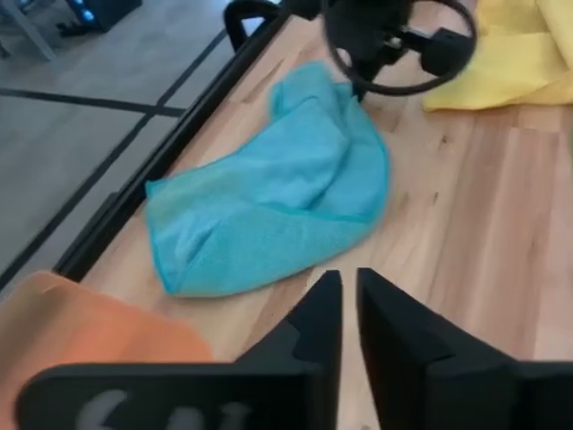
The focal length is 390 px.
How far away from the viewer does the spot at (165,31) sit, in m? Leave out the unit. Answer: 2.792
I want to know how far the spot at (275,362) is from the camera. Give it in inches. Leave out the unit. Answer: 2.3
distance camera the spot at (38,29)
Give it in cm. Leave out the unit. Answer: 311.1
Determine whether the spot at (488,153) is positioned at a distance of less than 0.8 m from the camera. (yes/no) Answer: Yes.
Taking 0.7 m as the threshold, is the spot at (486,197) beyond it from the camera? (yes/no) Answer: No.
